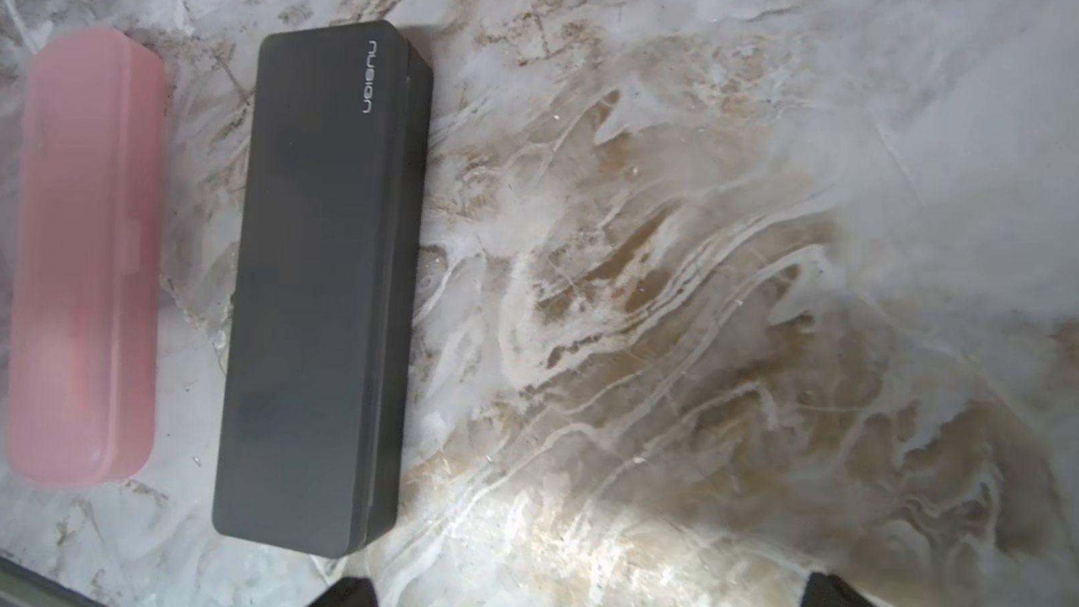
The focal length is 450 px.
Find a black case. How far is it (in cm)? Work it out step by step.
Pixel: (312, 429)
Edge pixels: (237, 277), (413, 294)
Size in the image = √((413 - 237)² + (294 - 277)²) = 177 px
Physical size ≈ 7.4 cm
Distance from the camera = focal length × physical size / size in the image = 450 × 7.4 / 177 = 18.8 cm
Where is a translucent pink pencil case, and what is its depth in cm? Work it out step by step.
Pixel: (83, 347)
Edge pixels: (78, 486), (95, 29)
Size in the image = √((95 - 78)² + (486 - 29)²) = 457 px
Physical size ≈ 21.4 cm
Distance from the camera = focal length × physical size / size in the image = 450 × 21.4 / 457 = 21.1 cm
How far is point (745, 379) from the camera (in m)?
0.163
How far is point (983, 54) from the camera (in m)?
0.150
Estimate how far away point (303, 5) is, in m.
0.223
